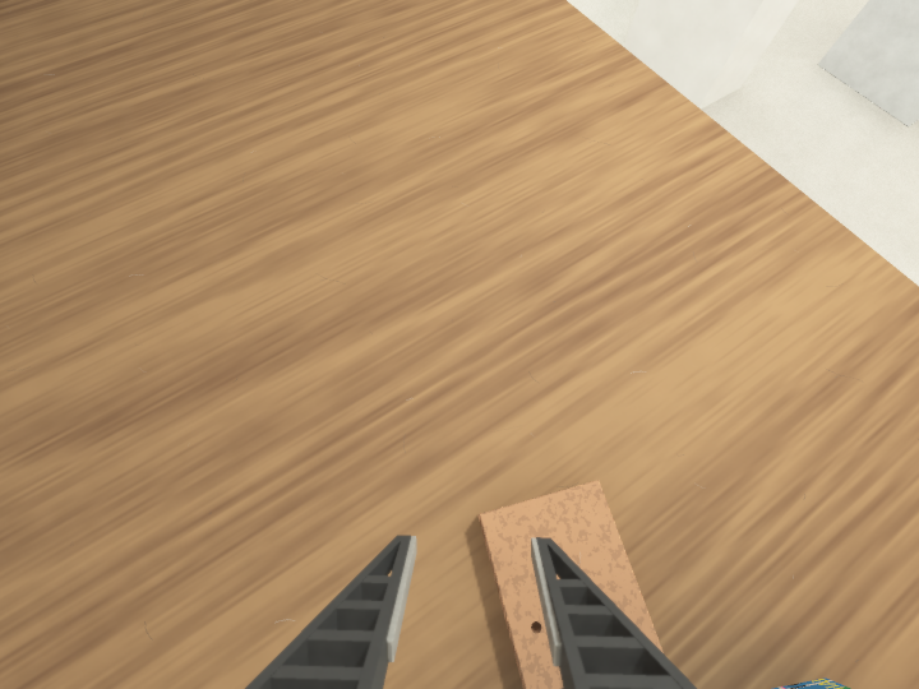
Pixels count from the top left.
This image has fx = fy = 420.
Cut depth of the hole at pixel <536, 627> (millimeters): 5
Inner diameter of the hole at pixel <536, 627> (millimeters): 4
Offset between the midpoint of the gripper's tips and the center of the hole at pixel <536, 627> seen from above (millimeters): 45
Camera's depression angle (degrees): 67
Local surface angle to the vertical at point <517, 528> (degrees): 90
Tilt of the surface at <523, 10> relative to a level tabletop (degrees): 0
